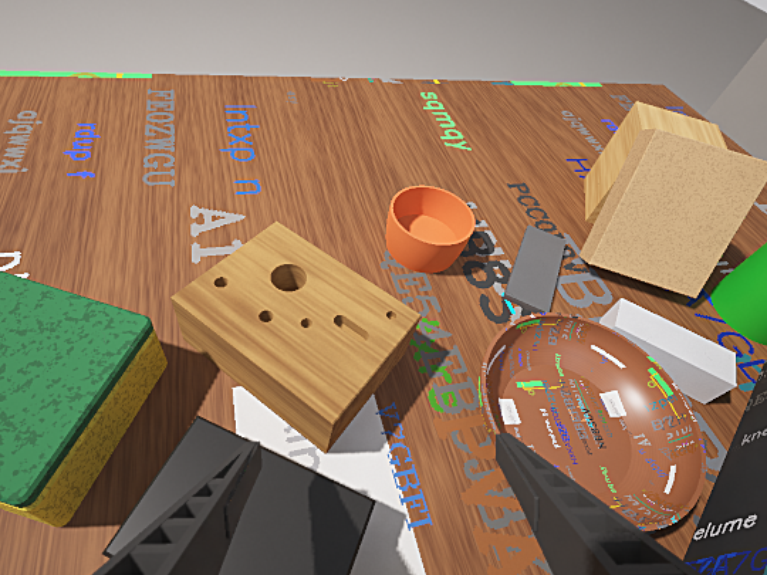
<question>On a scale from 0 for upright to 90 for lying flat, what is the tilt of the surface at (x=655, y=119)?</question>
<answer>approx. 90 deg</answer>
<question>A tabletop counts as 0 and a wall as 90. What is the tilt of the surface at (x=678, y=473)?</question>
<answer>approx. 60 deg</answer>
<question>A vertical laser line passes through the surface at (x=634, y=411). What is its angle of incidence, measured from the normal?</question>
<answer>approx. 36 deg</answer>
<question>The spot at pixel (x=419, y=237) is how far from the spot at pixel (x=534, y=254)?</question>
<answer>approx. 0.067 m</answer>
